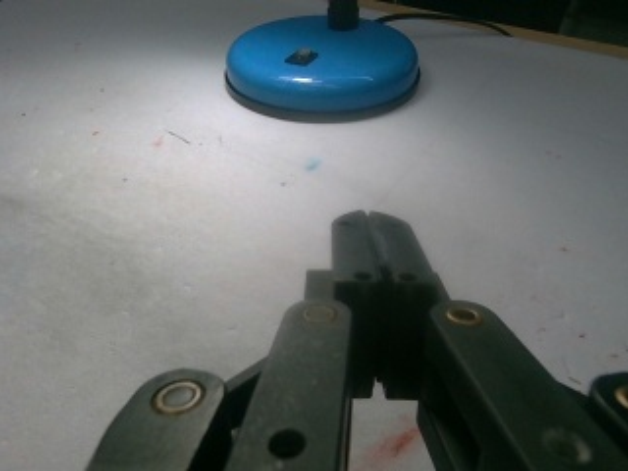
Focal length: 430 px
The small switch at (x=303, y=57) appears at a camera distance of 0.280 meters.
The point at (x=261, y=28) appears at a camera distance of 0.327 meters.
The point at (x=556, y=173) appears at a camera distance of 0.226 meters.
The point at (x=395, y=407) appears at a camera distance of 0.135 meters.
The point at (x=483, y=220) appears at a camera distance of 0.199 meters.
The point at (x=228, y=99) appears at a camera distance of 0.299 meters.
